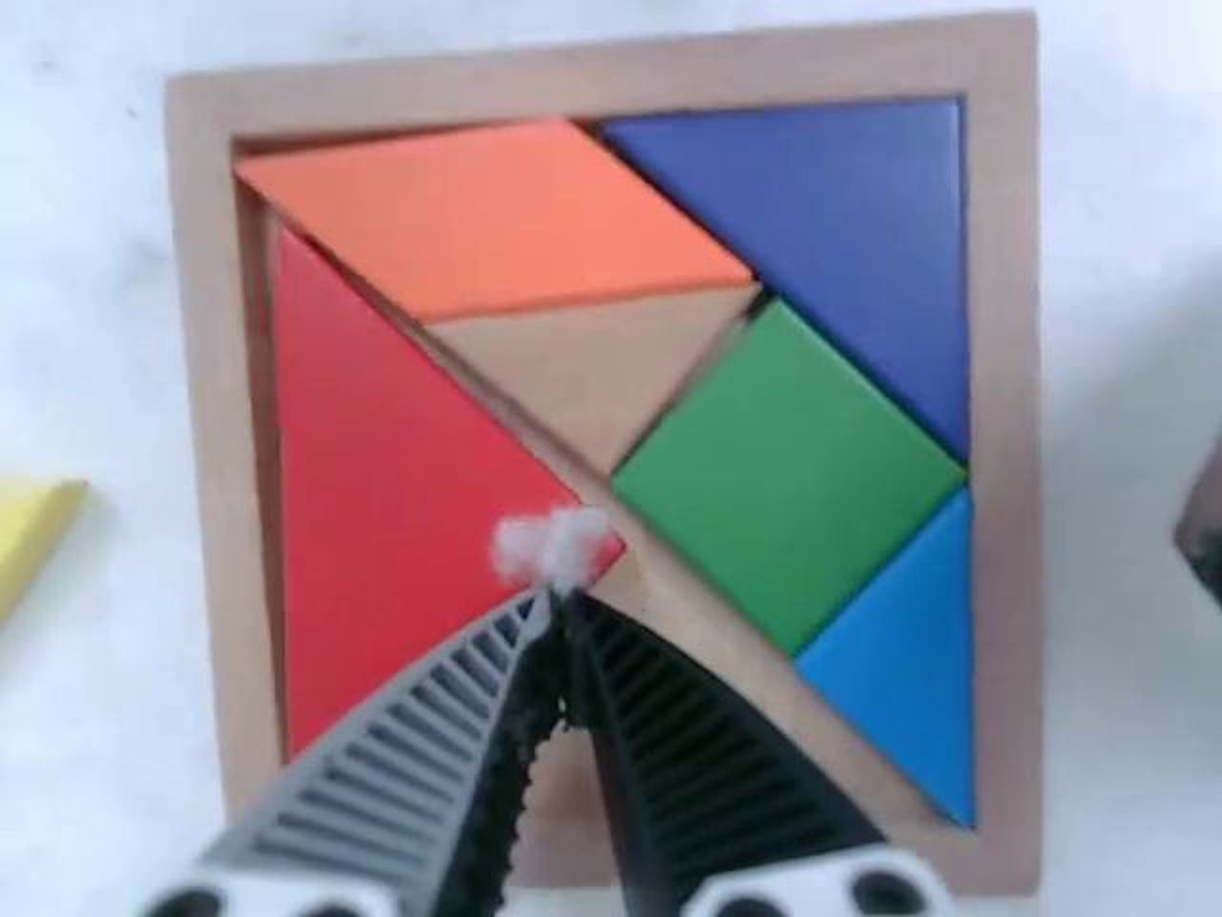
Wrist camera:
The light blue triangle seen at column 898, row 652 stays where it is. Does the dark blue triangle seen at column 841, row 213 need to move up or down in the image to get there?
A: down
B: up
A
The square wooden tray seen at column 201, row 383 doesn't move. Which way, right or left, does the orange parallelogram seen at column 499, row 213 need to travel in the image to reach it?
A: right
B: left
B
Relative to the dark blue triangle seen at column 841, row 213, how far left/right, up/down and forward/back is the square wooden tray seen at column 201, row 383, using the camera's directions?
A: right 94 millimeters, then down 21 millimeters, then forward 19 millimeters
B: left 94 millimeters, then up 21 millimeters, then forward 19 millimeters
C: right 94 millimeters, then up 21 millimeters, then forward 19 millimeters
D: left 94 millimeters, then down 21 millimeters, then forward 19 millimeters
D
